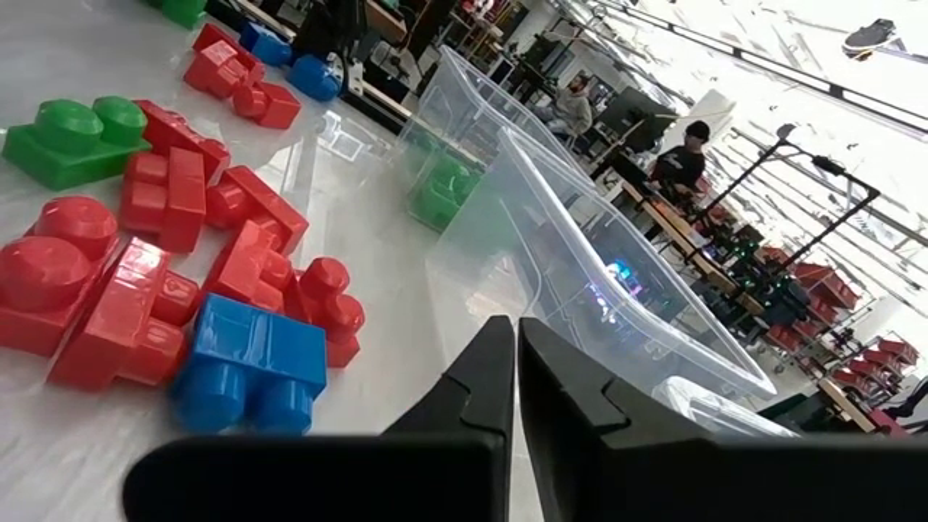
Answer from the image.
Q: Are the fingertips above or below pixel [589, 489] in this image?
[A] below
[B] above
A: [B] above
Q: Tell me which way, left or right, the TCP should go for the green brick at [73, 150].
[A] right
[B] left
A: [B] left
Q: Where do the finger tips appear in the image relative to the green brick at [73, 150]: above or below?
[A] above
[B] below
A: [B] below
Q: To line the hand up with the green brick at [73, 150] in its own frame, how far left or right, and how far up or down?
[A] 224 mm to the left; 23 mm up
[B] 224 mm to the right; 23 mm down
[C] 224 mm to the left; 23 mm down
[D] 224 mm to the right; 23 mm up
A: [A] 224 mm to the left; 23 mm up
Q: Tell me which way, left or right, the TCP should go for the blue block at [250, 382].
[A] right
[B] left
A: [B] left
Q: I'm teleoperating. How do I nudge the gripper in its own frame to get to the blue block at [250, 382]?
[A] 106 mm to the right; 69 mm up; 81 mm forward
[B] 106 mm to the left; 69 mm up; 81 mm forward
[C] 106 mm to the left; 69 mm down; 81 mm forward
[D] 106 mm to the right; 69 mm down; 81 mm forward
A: [C] 106 mm to the left; 69 mm down; 81 mm forward
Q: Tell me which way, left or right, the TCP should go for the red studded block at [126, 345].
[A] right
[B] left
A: [B] left
